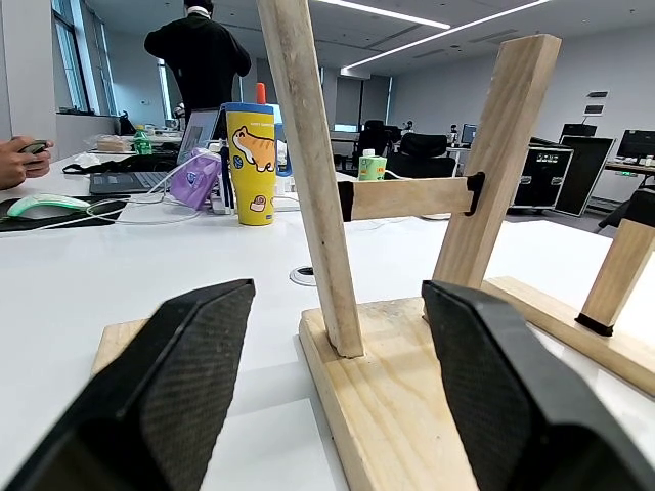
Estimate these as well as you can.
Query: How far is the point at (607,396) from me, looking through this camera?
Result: 9.0in, roughly.
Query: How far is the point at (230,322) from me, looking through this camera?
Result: 3.2in, roughly.
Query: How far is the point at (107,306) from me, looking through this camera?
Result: 11.9in, roughly.
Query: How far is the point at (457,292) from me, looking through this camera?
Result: 3.2in, roughly.
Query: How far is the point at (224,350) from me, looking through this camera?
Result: 3.1in, roughly.
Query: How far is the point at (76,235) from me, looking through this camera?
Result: 19.2in, roughly.
